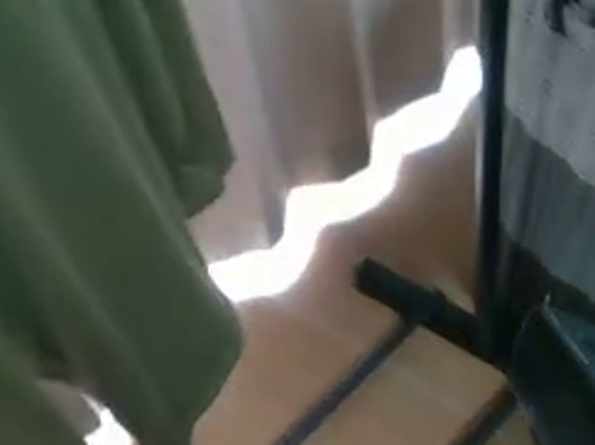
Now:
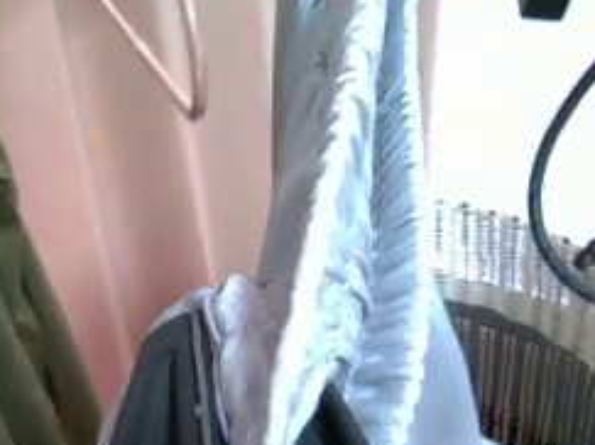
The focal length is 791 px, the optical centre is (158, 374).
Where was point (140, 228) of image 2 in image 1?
out of view
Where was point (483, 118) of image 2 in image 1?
out of view
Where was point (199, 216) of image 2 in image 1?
out of view
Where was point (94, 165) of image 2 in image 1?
out of view
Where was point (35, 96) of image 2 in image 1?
out of view
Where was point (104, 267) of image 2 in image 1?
out of view
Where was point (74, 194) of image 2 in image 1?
out of view
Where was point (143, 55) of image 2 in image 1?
out of view
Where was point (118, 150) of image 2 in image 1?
out of view
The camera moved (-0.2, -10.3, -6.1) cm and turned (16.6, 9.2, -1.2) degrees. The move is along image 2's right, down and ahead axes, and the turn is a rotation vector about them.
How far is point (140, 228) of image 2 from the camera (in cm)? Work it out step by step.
Match in image 1: out of view, so can't triangulate
Depth by eye ≈ 84.8 cm
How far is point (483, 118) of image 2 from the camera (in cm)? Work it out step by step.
Match in image 1: out of view, so can't triangulate
Depth by eye ≈ 122.4 cm
